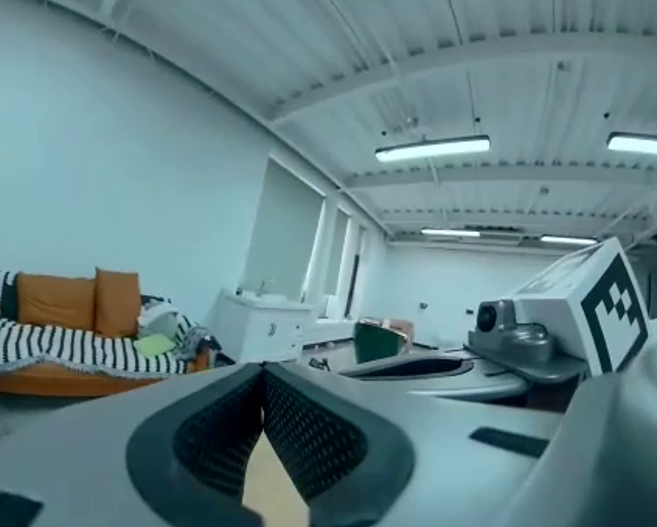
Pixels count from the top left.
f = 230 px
3D distance between the surface at <249, 269> and the surface at <455, 279>: 4.44 m
more distant: the surface at <266, 289> or the surface at <121, 101>: the surface at <266, 289>
the surface at <455, 279> depth: 5.07 m
the surface at <382, 195> camera range: 4.51 m
farther target (the surface at <188, 62>, the surface at <125, 80>): the surface at <188, 62>
the surface at <249, 269> observed depth: 2.56 m
